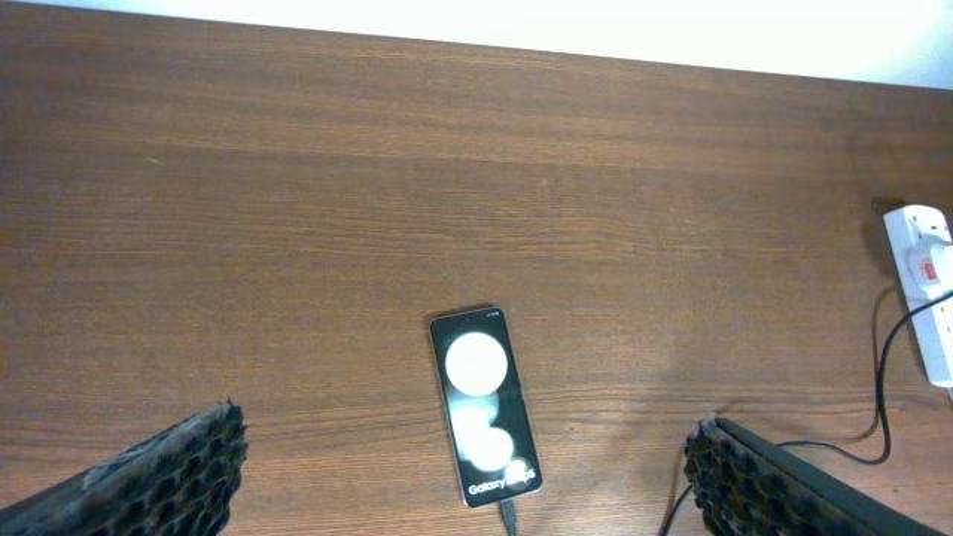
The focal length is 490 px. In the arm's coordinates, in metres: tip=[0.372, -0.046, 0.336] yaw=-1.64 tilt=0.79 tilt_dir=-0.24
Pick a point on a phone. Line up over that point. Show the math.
Phone: pixel (495, 447)
Going straight down, the gripper lands at: (406, 429)
Offset right in the image ~ 0.077 m
Offset up in the image ~ -0.015 m
Image right, in the arm's axes = (cos(yaw), sin(yaw)) = (cos(-1.64), sin(-1.64)) = (-0.069, -0.998)
Image up, in the arm's axes = (-sin(yaw), cos(yaw)) = (0.998, -0.069)
Move = offset right * image right + offset up * image up = 0.077 * (-0.069, -0.998) + (-0.015) * (0.998, -0.069) = (-0.020, -0.076) m
Target = tip + move = (0.372, -0.046) + (-0.020, -0.076) = (0.352, -0.122) m
Distance to move = sqrt((-0.020)**2 + (-0.076)**2) = 0.079 m
Already lined up (within 0.02 m)? 0.079 >= 0.02, so no
